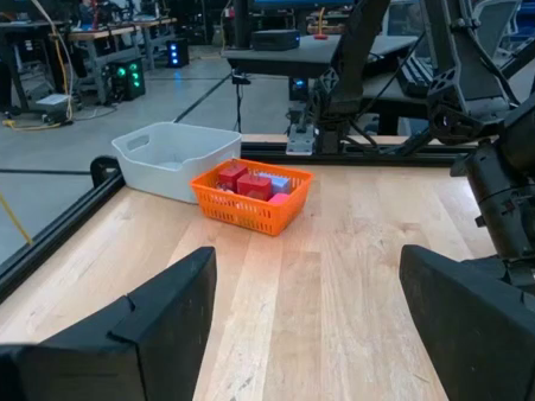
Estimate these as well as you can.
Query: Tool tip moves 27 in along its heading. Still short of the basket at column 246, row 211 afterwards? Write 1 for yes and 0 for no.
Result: 0
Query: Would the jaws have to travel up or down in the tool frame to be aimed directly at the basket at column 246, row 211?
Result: Down
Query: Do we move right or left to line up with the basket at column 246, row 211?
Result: Left!
